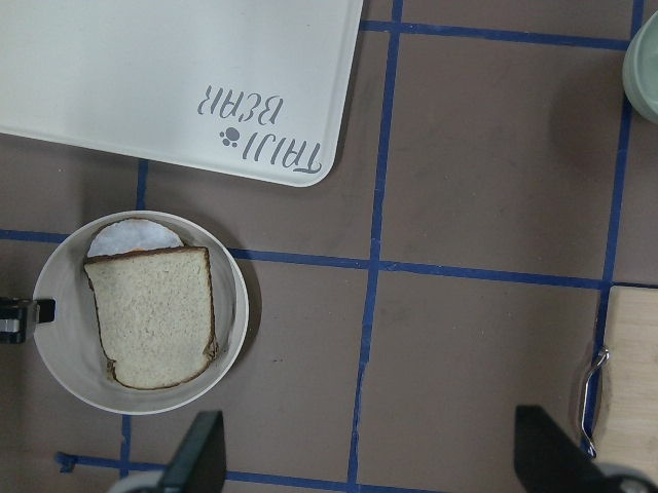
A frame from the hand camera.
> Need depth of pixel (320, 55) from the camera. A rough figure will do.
~48 centimetres.
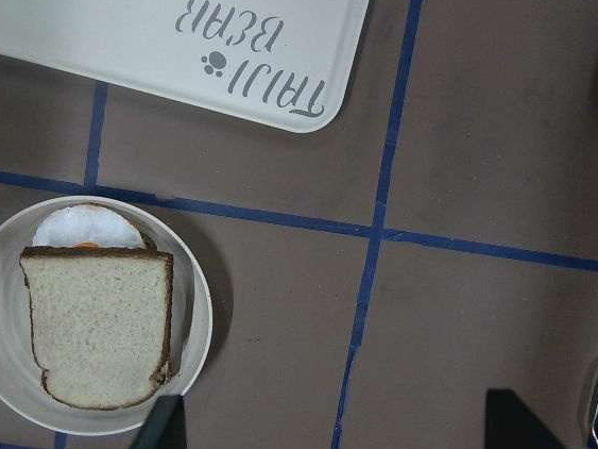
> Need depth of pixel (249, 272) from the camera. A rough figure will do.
~43 centimetres.
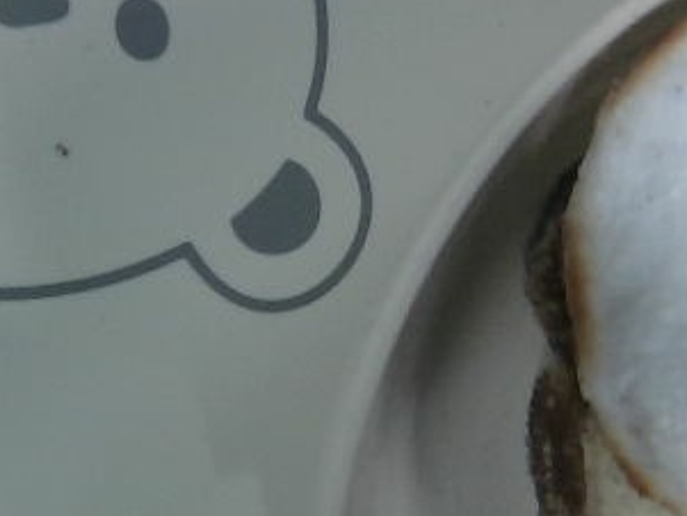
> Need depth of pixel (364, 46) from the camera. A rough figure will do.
~19 centimetres.
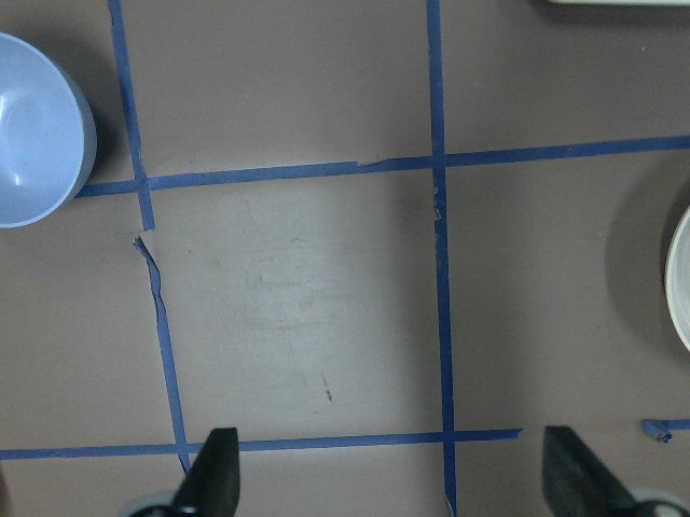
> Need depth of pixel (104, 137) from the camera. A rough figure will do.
~41 centimetres.
